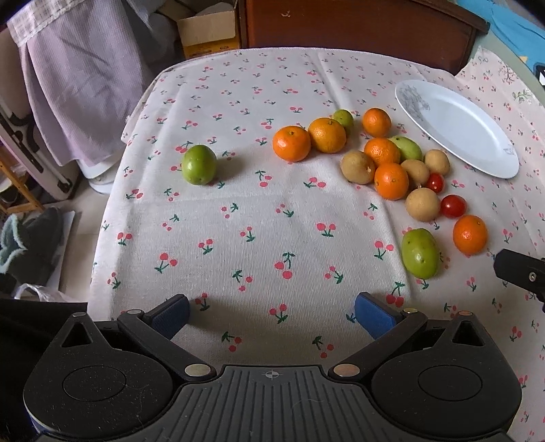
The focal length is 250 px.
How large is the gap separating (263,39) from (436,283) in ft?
1.428

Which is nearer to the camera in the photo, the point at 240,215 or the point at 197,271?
the point at 197,271

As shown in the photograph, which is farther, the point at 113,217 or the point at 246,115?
the point at 246,115

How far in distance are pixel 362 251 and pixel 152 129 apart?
0.250 m

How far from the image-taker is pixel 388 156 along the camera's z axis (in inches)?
7.47

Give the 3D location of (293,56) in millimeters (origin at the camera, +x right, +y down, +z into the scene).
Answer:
(32, -291, 337)

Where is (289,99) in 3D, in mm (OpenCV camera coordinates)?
(19, -161, 271)

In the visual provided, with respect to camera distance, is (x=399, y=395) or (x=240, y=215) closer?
(x=399, y=395)

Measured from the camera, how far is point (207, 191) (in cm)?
20.0

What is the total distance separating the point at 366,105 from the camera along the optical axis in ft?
0.876

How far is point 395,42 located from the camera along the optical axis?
32.5 cm

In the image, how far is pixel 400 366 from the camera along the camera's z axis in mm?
57

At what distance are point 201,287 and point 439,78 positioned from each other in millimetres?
526

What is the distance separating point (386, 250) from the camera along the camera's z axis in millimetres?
173

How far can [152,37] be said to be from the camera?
36.3 cm

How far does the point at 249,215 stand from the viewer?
18.8 cm

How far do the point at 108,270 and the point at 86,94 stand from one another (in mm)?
472
